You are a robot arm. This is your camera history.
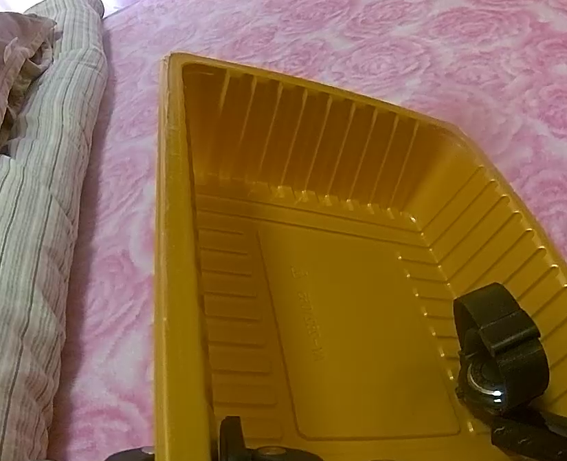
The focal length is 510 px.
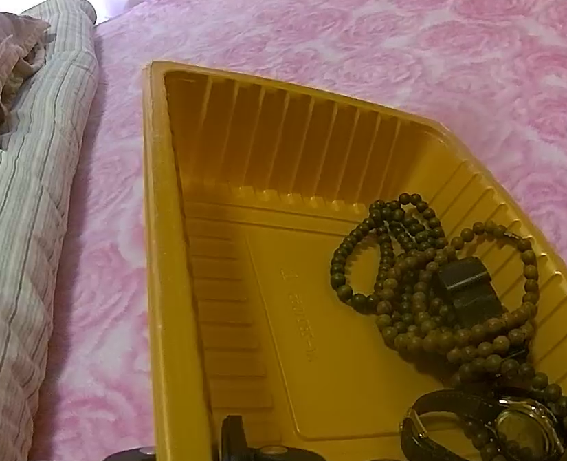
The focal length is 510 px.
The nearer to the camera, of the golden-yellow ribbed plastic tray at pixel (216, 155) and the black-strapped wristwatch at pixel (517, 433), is the black-strapped wristwatch.
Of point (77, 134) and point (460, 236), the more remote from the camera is point (77, 134).
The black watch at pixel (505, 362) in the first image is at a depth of 7.4 inches.
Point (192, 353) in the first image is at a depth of 5.0 inches.
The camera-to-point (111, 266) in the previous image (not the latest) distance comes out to 16.4 inches.
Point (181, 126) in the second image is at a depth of 11.2 inches.
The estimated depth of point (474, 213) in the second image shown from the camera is 11.4 inches.
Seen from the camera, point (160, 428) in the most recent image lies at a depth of 4.3 inches.
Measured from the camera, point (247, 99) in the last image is 11.4 inches away.
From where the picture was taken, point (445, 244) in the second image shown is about 11.0 inches away.
